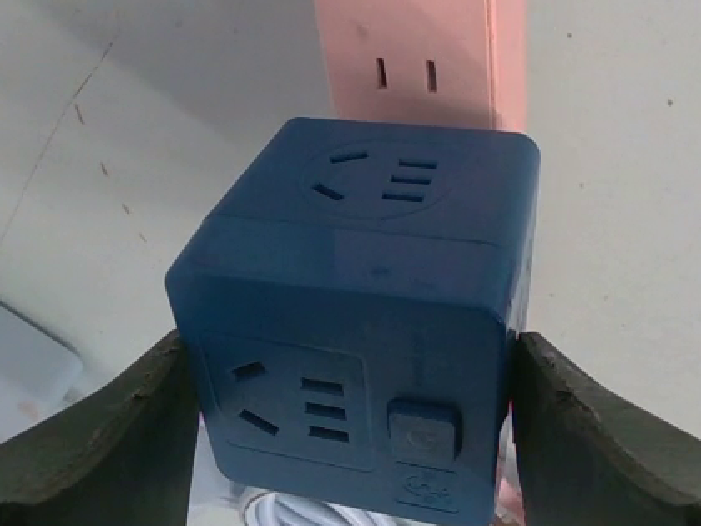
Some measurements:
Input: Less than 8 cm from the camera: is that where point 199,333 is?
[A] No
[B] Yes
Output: [A] No
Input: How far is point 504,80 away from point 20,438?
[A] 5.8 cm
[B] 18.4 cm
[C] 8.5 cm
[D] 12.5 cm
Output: [D] 12.5 cm
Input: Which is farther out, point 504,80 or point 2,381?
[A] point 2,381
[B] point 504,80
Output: [A] point 2,381
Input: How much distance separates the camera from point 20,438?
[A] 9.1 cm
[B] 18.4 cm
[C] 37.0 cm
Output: [A] 9.1 cm
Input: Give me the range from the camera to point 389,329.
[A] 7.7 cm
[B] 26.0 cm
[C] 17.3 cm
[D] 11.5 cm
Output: [D] 11.5 cm
